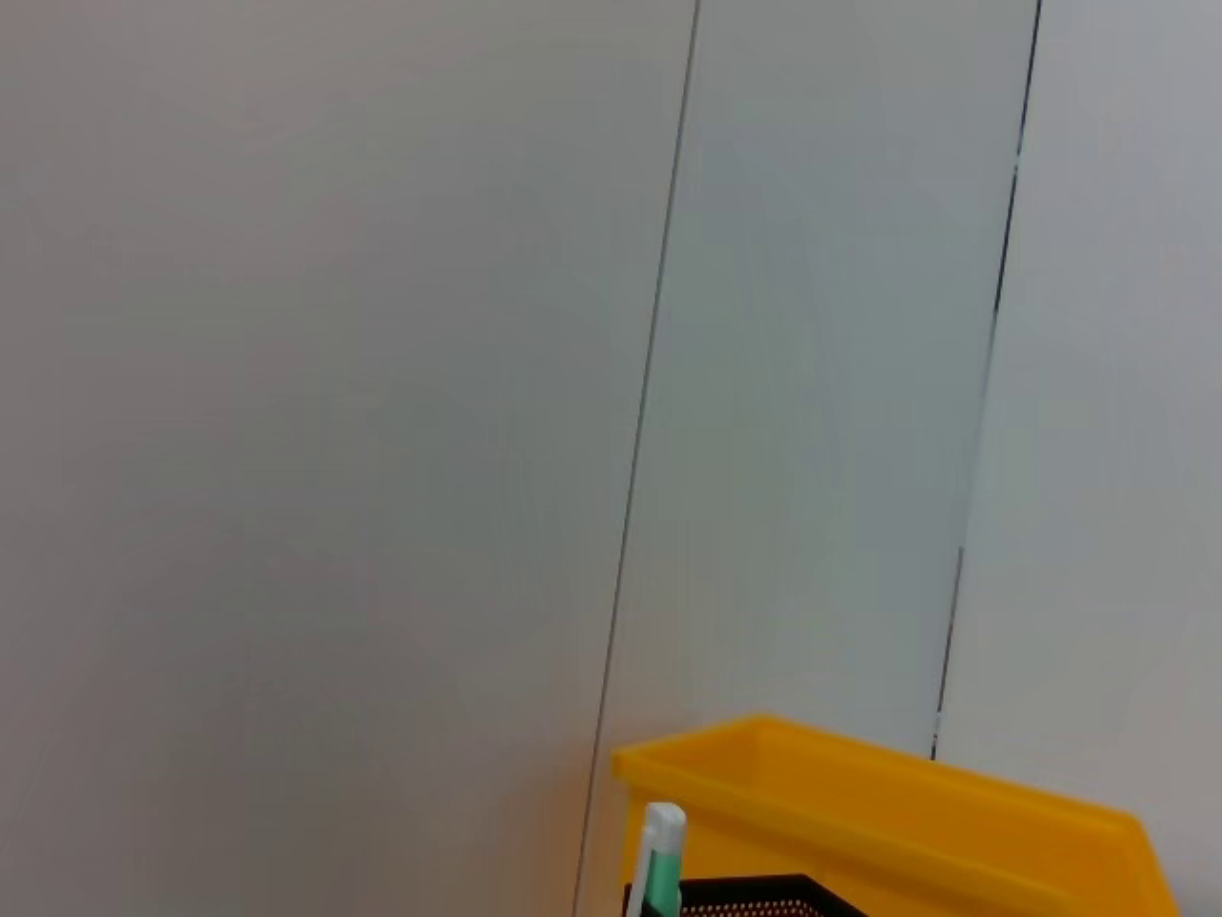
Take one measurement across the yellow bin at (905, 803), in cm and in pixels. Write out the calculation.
True size ≈ 22.6 cm
Opposite edges: (628, 788), (1157, 866)
Size in pixels = √((1157 − 628)² + (866 − 788)²) = 535 px
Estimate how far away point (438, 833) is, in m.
0.47
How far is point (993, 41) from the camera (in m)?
0.79
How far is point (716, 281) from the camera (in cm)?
58.0
